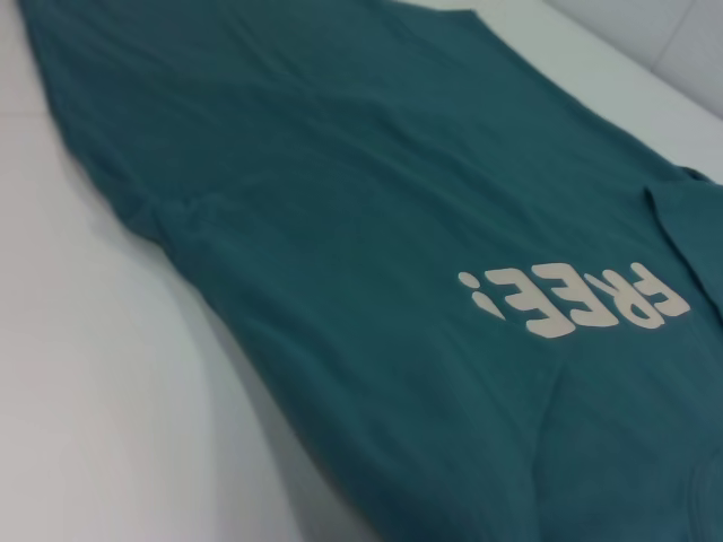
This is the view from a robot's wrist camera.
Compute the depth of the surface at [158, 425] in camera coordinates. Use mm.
242 millimetres
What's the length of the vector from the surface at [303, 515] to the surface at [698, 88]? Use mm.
936 millimetres
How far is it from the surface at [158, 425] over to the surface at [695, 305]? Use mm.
360 millimetres
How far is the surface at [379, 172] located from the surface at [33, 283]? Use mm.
240 millimetres
